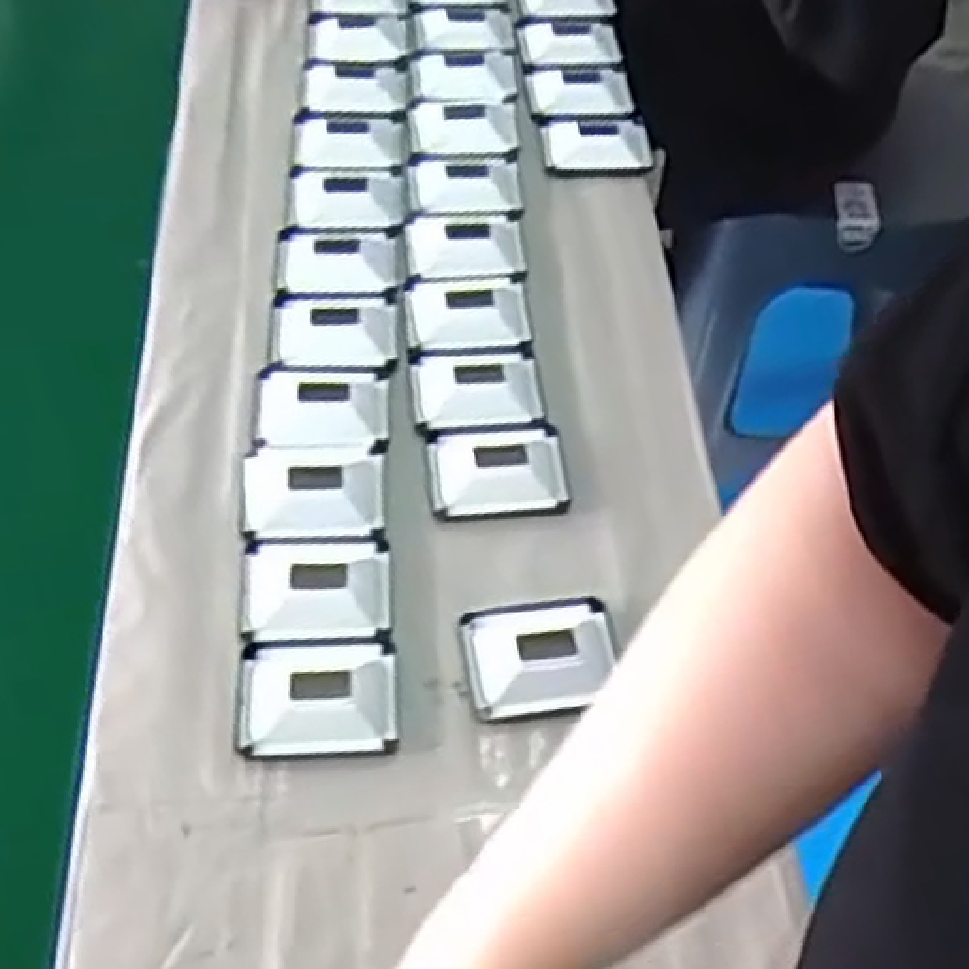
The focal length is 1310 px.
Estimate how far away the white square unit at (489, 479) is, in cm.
76.6
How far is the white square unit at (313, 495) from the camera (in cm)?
74.5
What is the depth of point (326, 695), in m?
0.66
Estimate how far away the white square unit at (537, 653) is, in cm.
68.5
